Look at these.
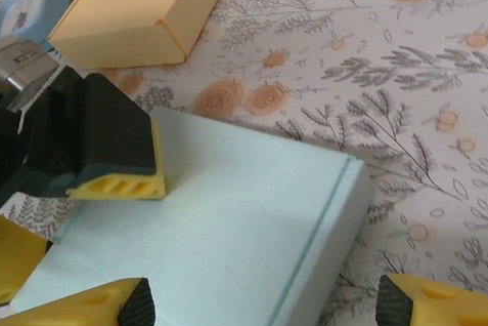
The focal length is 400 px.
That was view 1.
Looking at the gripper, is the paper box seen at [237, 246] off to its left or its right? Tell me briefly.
My answer: left.
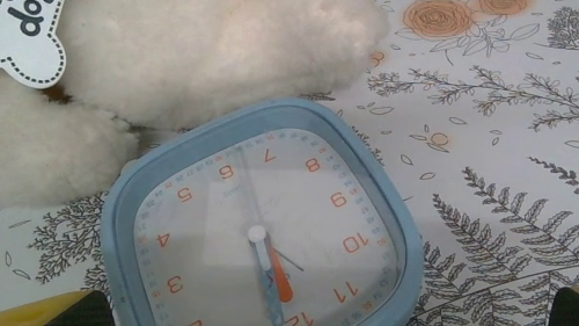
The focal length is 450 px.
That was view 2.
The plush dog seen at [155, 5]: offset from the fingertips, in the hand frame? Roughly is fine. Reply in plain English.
Should be 6 cm to the left, 5 cm up and 9 cm forward.
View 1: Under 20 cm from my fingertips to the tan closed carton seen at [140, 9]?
nope
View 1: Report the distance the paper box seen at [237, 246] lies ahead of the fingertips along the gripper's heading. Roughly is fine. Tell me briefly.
About 7 cm.
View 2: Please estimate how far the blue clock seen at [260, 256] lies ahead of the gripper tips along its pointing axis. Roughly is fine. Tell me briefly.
About 4 cm, forward only.
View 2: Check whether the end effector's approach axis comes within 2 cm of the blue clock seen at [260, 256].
nope
